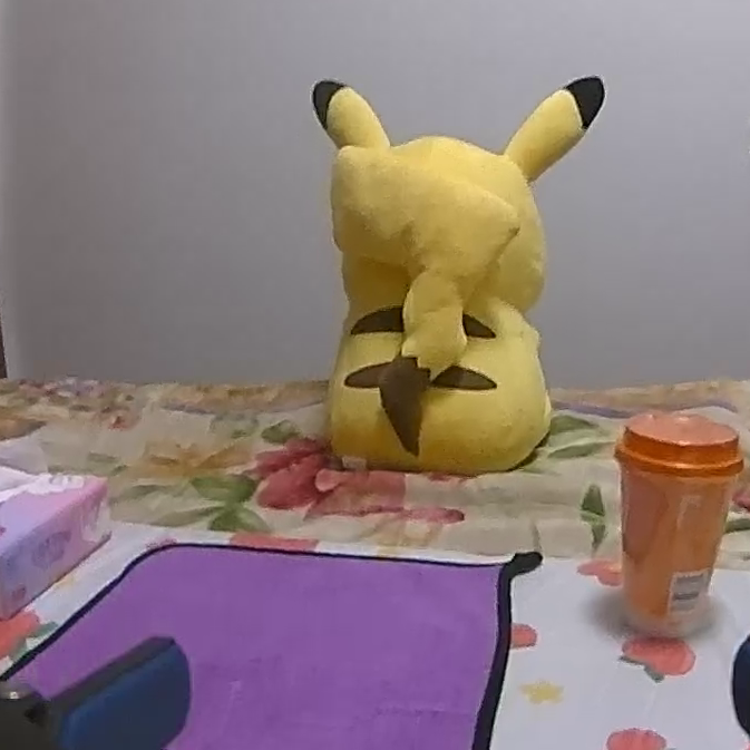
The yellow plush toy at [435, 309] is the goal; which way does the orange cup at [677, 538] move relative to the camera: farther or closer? farther
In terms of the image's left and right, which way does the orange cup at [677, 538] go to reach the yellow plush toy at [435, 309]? left
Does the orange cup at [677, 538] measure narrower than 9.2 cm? yep
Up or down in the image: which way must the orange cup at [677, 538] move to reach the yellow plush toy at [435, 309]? up
